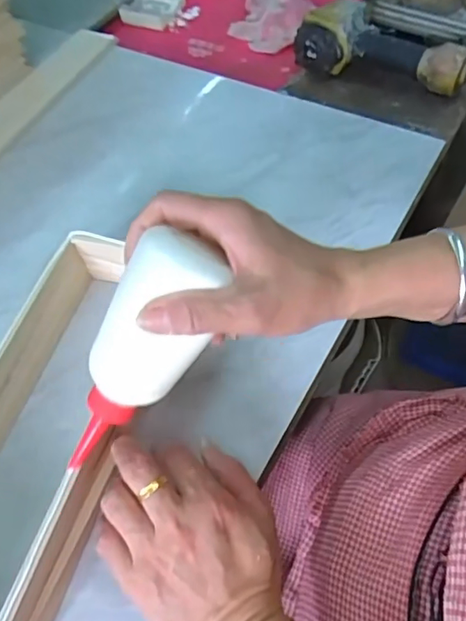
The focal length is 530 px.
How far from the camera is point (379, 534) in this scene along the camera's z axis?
36.3 cm

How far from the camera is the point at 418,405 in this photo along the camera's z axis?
45.9 cm

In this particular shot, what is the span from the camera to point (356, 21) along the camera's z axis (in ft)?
2.02

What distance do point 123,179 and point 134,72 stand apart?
18.1 cm

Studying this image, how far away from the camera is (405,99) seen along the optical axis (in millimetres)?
602

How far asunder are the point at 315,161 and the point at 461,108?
0.607 ft

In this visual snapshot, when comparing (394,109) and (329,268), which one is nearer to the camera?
(329,268)

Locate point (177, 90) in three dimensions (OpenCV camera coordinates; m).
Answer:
(-0.065, -0.262, 0.630)

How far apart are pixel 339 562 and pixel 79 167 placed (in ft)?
1.52

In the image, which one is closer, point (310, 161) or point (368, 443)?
point (368, 443)

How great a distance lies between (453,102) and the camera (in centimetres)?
58.2

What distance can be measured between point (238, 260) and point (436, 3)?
25.32 inches

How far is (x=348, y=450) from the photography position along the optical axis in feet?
1.50

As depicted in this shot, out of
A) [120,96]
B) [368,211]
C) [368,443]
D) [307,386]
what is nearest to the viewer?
[307,386]

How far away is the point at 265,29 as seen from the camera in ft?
2.31

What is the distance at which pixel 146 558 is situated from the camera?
0.32 m

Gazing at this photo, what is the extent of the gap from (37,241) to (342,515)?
0.38 m

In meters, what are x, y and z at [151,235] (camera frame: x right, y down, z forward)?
(-0.044, -0.041, 0.293)

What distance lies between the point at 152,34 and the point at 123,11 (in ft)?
0.19

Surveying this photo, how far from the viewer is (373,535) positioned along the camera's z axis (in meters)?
0.37

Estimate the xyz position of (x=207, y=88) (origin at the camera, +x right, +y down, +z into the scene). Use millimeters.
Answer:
(-29, -261, 620)

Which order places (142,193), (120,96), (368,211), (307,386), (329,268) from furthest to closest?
(120,96), (142,193), (368,211), (307,386), (329,268)
